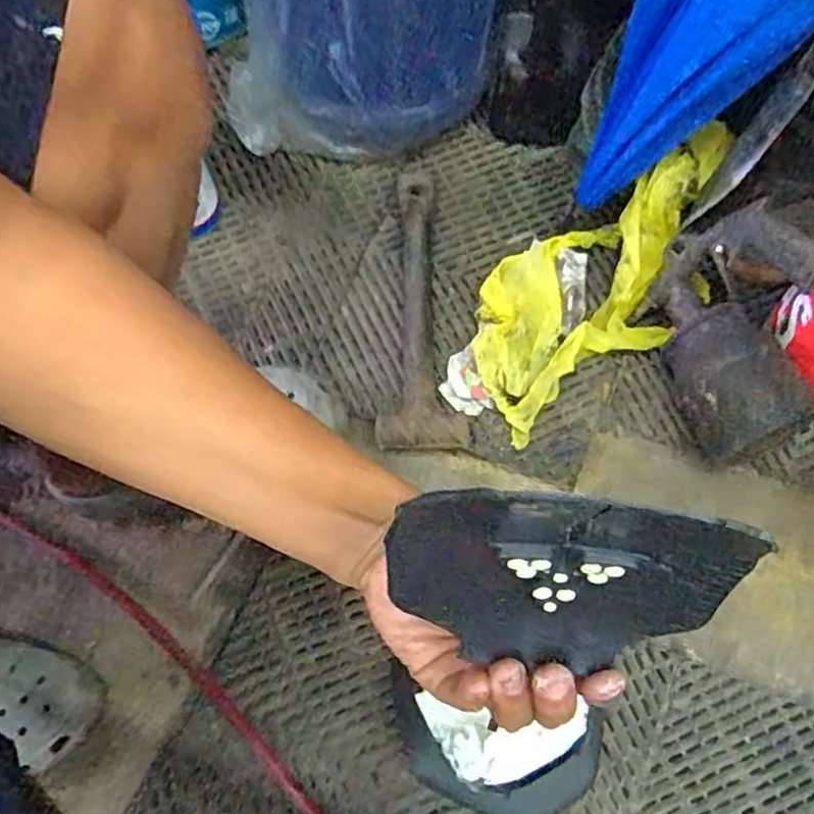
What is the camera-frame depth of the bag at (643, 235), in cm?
73.6
